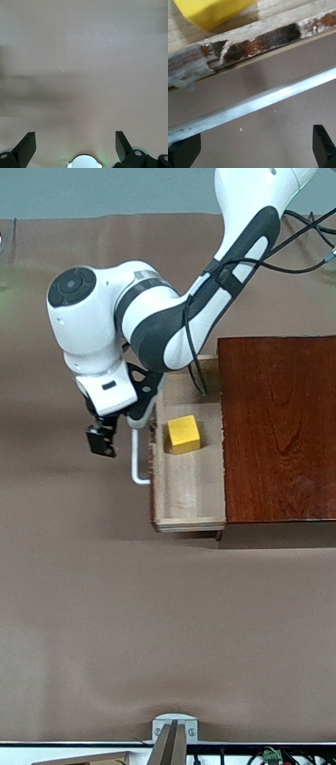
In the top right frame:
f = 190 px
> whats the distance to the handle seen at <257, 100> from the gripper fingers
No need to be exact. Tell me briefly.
Distance from the claw tips to the handle seen at <257, 100> is estimated at 0.05 metres.
